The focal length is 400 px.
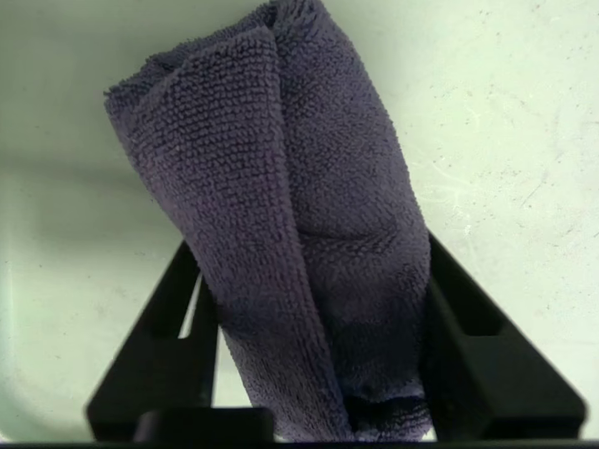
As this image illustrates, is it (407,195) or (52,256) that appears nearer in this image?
(407,195)

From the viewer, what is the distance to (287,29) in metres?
0.076

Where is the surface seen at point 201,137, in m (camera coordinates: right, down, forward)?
(-0.018, -0.015, 0.071)

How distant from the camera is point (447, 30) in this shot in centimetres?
11.6

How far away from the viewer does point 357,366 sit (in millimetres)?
95

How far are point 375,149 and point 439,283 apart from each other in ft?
0.132

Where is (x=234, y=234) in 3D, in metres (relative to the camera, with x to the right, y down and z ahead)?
(-0.012, 0.002, 0.076)

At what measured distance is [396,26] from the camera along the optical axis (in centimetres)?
11.3

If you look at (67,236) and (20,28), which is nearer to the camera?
(20,28)

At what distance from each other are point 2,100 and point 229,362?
0.372 feet

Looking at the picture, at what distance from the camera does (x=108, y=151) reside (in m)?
0.112

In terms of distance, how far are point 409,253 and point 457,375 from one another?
0.087ft

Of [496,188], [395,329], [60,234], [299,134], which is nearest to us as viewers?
[299,134]

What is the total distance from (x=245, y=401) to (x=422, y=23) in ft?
0.480

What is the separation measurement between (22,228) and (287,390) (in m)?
0.092

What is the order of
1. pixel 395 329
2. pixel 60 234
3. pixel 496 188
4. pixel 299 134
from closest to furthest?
1. pixel 299 134
2. pixel 395 329
3. pixel 60 234
4. pixel 496 188

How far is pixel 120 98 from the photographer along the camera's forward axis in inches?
3.39

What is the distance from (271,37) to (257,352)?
6.9 cm

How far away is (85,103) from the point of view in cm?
10.6

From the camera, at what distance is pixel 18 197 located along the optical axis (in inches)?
4.43

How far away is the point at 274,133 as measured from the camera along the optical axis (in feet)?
0.229

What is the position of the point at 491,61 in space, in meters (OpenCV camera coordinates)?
(0.056, -0.048, 0.122)
